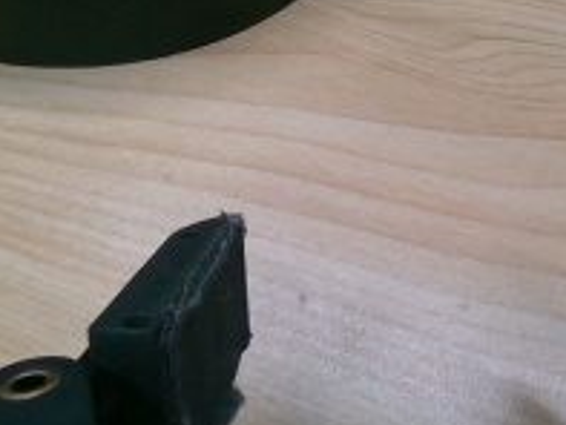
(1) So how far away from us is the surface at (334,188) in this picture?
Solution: Maybe 14.9 centimeters.
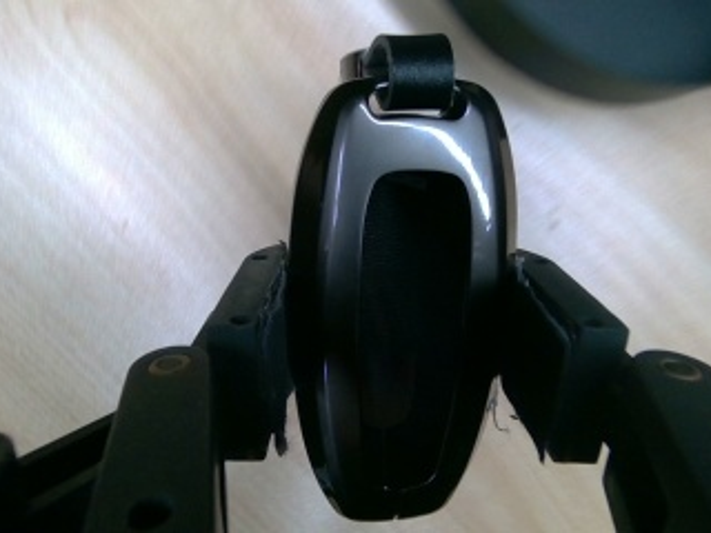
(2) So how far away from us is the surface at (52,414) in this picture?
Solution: Maybe 16.3 centimeters.
